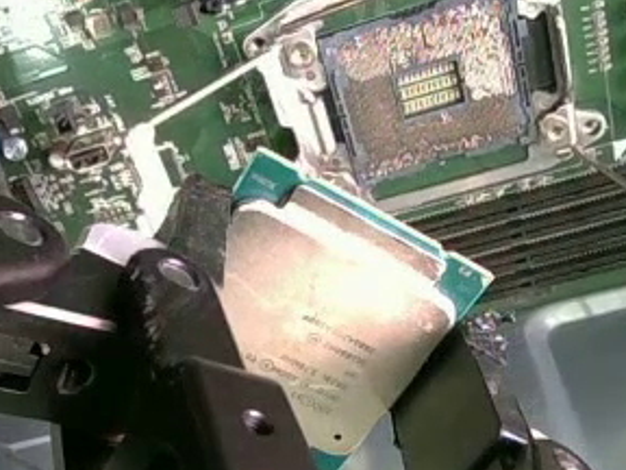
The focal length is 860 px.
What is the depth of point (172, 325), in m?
0.106
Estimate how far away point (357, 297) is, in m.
0.144
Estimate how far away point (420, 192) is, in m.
0.288
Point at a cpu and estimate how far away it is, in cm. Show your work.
Pixel: (342, 325)
Endpoints: (228, 225), (413, 373)
Size in the image = √((413 - 228)² + (373 - 225)²) = 237 px
Physical size ≈ 4.1 cm
Distance = focal length · physical size / size in the image = 860 · 4.1 / 237 = 14.9 cm
